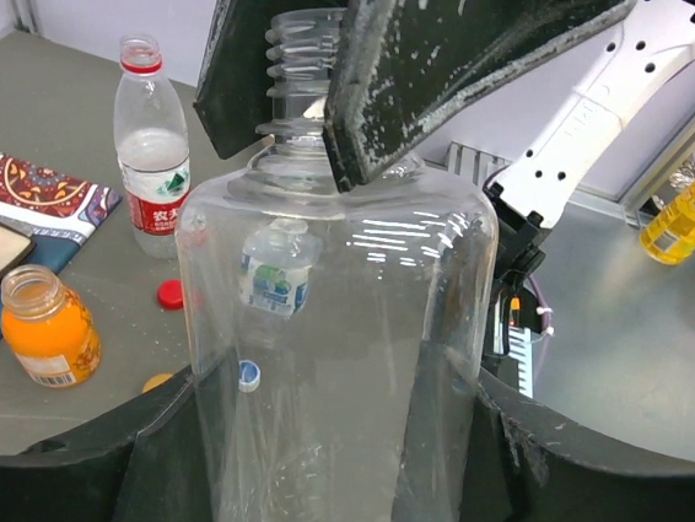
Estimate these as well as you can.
[request] Scanning the photo from top to bottom, which of the short orange bottle at (49, 327) or the red-label bottle at (152, 150) would you reach last?
a) the short orange bottle b) the red-label bottle
[reply] a)
[request] If the short orange bottle at (49, 327) were slid sideways to the nearer side edge of the photo, which edge would it reach, right or left?
a) right b) left
[reply] b)
